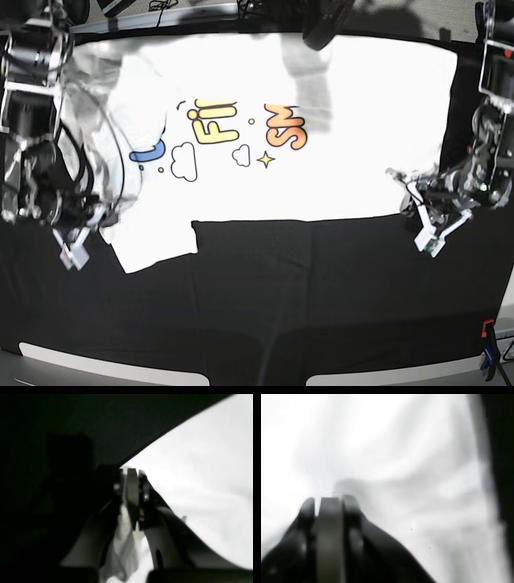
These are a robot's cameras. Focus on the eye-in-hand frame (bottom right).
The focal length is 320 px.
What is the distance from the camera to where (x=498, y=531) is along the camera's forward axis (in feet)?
0.461

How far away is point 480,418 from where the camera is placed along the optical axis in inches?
5.62

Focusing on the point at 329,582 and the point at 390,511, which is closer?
the point at 329,582

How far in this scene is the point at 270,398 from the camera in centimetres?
14.7

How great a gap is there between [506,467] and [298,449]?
8.9cm

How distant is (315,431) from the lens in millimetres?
145

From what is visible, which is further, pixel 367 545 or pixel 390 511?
pixel 390 511

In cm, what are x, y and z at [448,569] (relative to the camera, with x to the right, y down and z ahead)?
(2.5, 3.5, 14.0)

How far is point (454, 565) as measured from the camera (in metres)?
0.140

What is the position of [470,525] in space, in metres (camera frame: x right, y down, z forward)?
(0.034, 0.016, 0.140)

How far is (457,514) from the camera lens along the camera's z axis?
5.54 inches

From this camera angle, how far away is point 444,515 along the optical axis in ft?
0.462

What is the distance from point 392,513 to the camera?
0.463ft

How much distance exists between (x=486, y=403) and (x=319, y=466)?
7.4 cm

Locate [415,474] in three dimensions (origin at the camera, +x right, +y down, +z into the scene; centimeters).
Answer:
(1.1, -0.6, 14.2)

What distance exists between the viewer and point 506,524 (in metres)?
0.141

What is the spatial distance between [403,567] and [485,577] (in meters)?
0.075

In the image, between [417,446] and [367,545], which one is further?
[417,446]

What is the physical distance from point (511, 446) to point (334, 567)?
9.4cm

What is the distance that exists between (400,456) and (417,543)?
38 millimetres
